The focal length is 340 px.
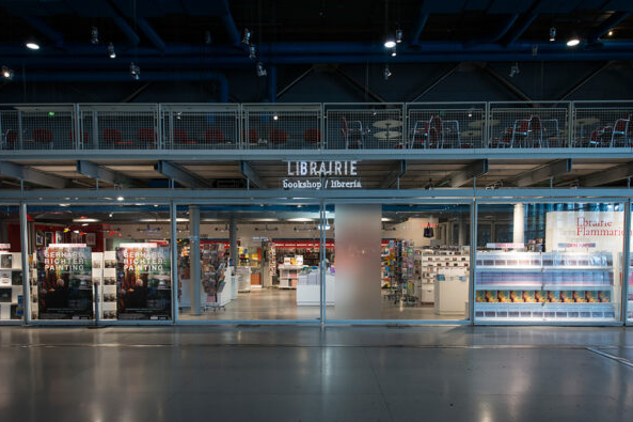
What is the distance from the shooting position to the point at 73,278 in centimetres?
846

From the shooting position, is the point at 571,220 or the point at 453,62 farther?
the point at 453,62

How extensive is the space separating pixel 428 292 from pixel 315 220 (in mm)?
5249

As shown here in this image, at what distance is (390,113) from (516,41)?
574cm

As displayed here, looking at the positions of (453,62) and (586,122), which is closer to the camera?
(586,122)

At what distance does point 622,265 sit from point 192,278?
11.2 metres

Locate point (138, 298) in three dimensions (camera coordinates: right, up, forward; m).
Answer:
(-4.46, -2.19, 8.44)

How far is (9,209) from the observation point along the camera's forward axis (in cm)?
836

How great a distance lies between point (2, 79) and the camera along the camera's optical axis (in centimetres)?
1420

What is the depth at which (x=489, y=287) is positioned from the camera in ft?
27.1

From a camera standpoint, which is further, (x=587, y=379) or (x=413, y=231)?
(x=413, y=231)

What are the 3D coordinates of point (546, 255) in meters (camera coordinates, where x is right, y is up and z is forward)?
(5.84, -1.14, 8.41)

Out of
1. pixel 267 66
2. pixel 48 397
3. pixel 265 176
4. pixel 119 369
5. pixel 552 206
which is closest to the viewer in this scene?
pixel 48 397

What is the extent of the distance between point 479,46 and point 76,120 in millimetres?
13815

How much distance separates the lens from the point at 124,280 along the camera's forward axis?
8.46 meters

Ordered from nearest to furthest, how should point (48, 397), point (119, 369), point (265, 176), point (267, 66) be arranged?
point (48, 397) → point (119, 369) → point (265, 176) → point (267, 66)

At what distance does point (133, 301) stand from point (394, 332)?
6.40 m

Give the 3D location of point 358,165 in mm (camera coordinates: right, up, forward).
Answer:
(1045, 1147, 8399)

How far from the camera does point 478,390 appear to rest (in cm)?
466

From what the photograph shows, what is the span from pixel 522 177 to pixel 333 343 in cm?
733

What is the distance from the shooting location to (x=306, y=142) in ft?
31.8

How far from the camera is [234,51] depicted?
14.1 metres

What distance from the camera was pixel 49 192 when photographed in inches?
320
